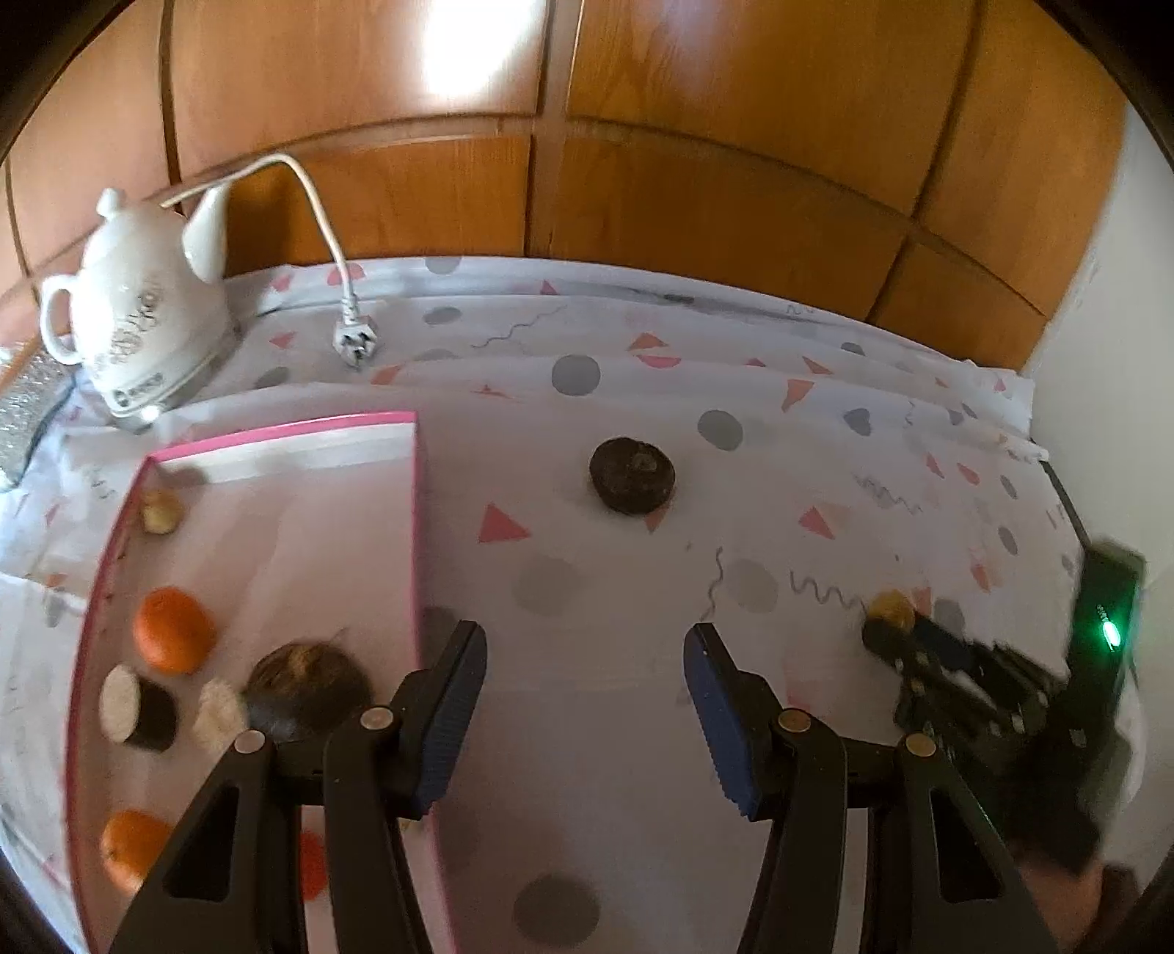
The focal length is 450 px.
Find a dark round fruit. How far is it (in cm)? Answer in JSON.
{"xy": [632, 475], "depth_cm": 22.2}
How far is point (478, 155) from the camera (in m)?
0.280
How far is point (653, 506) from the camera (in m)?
0.228
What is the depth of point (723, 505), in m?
0.244
